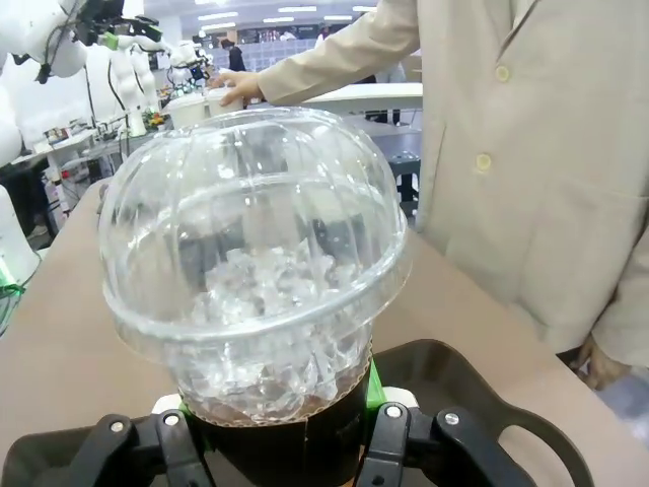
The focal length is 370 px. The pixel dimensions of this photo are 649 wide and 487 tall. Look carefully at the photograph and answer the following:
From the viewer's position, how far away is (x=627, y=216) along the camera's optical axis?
11.11 inches

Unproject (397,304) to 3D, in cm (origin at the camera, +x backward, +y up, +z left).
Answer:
(-37.4, -5.4, -7.5)

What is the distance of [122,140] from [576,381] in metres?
2.504

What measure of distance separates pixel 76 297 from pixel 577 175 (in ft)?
2.034

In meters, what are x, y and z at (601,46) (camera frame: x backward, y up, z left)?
(-0.237, 0.198, -0.266)

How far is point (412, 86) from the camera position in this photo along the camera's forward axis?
7.332ft

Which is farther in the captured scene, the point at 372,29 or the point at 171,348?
the point at 372,29

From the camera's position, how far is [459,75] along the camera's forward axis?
1.341 ft

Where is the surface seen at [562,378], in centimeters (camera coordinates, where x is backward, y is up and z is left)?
(-26.2, -11.1, -20.9)

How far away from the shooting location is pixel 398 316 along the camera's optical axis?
36.0 centimetres

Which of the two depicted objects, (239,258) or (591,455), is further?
(591,455)

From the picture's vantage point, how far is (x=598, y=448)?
19.5 centimetres

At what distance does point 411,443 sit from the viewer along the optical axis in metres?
0.091

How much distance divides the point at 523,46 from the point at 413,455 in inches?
16.27

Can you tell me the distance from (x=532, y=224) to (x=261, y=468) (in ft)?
1.272

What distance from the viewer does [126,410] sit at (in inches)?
10.49

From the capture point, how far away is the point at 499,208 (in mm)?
410

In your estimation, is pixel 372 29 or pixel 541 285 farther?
pixel 372 29

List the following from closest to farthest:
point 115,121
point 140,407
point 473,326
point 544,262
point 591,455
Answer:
1. point 591,455
2. point 140,407
3. point 473,326
4. point 544,262
5. point 115,121

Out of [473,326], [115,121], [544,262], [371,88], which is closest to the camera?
[473,326]

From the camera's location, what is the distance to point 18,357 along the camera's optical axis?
1.024 feet

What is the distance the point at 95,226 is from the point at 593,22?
0.811 m

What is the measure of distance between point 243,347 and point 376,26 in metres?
0.592
